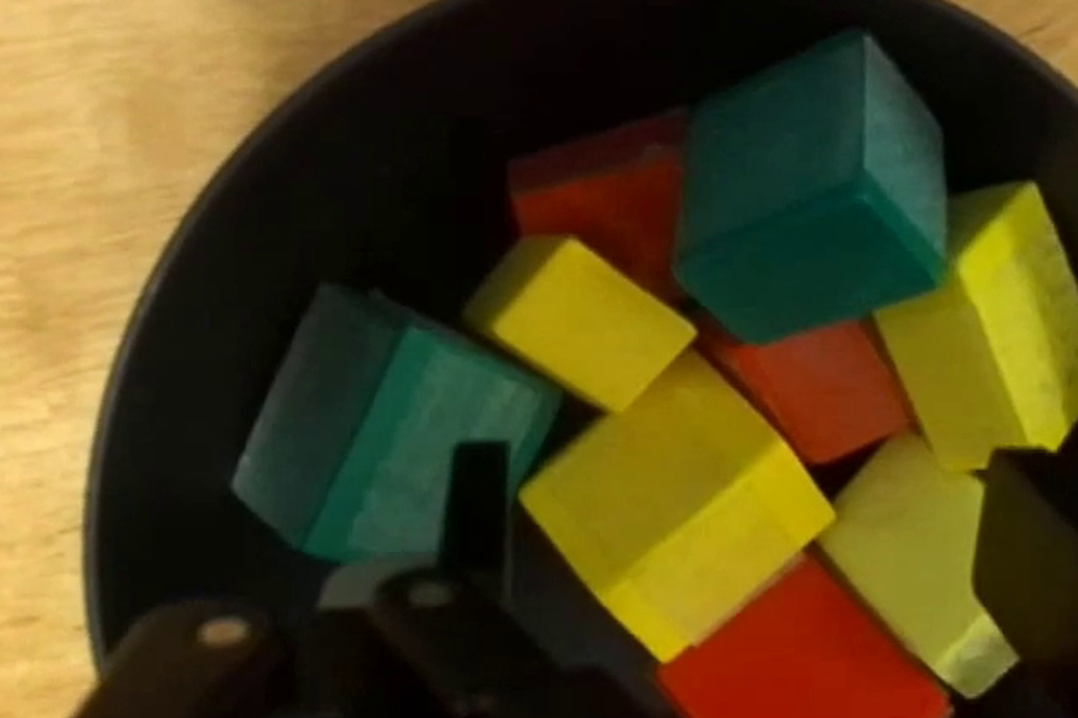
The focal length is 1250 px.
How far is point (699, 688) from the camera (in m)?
0.218
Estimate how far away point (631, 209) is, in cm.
20.2
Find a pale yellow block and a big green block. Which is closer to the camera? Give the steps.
Pale yellow block: at (564, 310), depth: about 19.8 cm
Big green block: at (815, 182), depth: about 17.0 cm
Compare the depths: 17.0 < 19.8
Closer: big green block
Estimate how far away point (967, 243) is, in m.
0.186
